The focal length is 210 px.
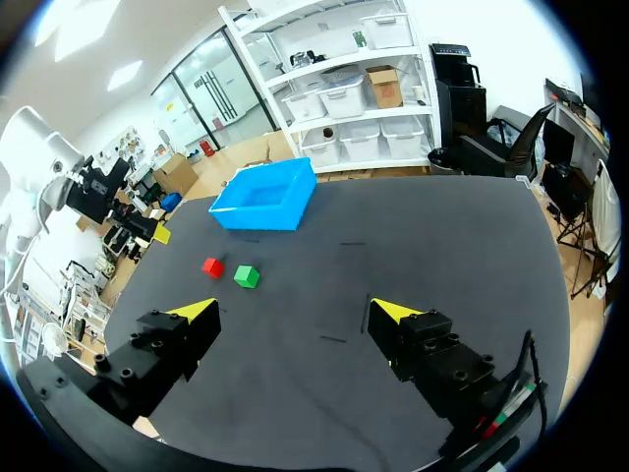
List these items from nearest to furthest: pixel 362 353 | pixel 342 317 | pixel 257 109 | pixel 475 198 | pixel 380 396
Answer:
pixel 380 396, pixel 362 353, pixel 342 317, pixel 475 198, pixel 257 109

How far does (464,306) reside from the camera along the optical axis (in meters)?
0.197

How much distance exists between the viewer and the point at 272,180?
1.782ft

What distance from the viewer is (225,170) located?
285.6cm

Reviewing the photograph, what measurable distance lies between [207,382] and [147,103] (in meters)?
5.720

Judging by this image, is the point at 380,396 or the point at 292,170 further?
the point at 292,170

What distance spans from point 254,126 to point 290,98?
251.6cm

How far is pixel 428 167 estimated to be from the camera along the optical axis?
54.41 inches

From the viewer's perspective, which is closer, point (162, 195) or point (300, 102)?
point (300, 102)

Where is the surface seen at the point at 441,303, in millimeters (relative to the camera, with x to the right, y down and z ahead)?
(182, 97, 216)

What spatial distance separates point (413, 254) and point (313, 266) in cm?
16.4

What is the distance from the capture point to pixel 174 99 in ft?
10.578

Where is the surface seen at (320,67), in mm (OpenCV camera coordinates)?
(116, -1045, 1034)

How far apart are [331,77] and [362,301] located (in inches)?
59.25

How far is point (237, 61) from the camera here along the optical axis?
2.502 m

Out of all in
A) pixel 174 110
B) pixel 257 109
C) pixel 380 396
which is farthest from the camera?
pixel 174 110

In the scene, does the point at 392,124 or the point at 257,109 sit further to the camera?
the point at 257,109

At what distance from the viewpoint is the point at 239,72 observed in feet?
8.804

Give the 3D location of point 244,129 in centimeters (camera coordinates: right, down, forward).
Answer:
(-112.5, -193.3, 355.9)

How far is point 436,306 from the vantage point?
21.7 centimetres

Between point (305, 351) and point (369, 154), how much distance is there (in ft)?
4.825

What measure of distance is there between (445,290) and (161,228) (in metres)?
0.423

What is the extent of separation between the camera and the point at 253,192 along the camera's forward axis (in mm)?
585
